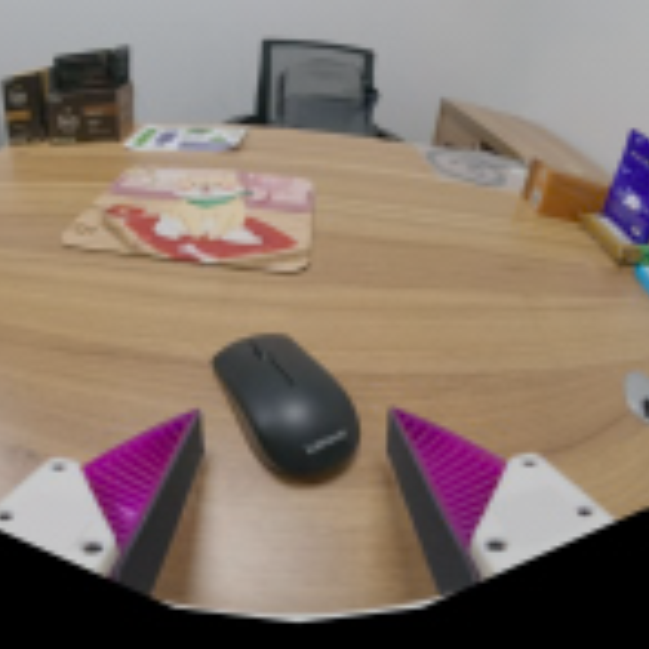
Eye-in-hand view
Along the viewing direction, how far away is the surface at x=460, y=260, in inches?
15.7 in
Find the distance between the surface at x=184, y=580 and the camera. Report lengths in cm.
15.4 cm
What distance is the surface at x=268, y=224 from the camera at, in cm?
39.2 cm
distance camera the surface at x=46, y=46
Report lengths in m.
1.169 m
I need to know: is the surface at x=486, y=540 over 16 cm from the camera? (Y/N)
N
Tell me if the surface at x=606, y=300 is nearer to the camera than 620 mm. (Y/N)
Y
